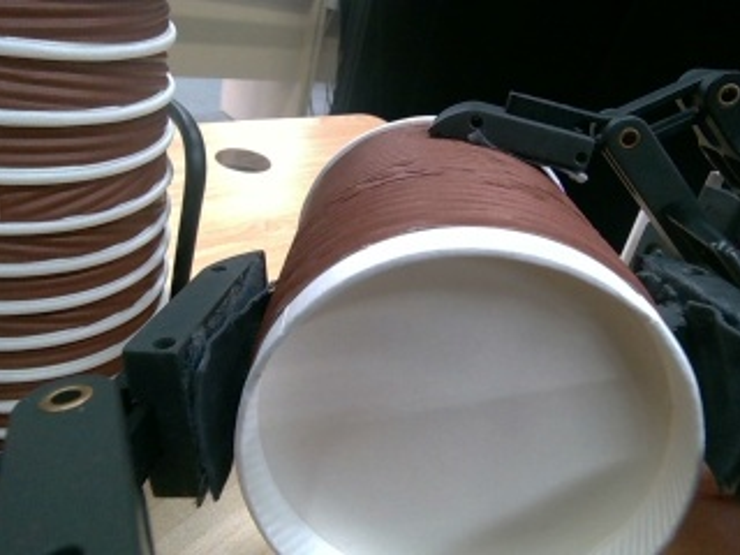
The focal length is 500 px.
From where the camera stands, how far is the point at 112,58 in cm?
12.9

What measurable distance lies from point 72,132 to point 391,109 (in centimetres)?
148.0

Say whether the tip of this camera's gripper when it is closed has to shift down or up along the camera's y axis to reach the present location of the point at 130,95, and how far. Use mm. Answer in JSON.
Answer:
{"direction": "up", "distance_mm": 51}

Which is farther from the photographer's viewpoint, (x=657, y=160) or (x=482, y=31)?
(x=482, y=31)

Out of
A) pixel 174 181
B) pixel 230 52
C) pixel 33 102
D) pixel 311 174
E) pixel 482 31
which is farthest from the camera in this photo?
pixel 230 52

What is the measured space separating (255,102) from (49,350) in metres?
2.184

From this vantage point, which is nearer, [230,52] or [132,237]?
[132,237]

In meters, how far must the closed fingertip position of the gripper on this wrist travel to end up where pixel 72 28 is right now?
0.105

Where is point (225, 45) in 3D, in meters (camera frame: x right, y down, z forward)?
(-0.472, -0.764, 1.672)

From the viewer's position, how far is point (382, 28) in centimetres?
145.7

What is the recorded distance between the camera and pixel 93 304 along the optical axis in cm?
16.2

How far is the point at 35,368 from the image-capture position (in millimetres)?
163

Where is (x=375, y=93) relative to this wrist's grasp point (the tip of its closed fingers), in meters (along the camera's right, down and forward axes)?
(0.004, -0.571, 1.444)

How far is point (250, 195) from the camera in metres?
0.411

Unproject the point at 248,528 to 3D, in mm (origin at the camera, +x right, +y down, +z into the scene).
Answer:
(-46, 97, 195)

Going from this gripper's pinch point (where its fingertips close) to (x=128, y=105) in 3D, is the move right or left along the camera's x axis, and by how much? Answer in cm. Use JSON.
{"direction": "left", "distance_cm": 8.2}

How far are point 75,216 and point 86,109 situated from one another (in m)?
0.030

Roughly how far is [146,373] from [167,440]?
0.011m

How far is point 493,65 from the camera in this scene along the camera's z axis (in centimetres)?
120.1

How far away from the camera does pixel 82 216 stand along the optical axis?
14.3cm

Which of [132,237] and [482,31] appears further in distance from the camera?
[482,31]

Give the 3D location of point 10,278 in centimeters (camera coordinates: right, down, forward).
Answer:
(-9.9, 0.0, 14.3)

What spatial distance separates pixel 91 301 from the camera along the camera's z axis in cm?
15.9

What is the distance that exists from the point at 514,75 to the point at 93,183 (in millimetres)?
1185

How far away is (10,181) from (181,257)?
67 mm

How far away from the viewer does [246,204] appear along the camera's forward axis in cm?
39.7

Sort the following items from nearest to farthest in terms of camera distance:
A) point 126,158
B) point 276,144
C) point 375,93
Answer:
1. point 126,158
2. point 276,144
3. point 375,93
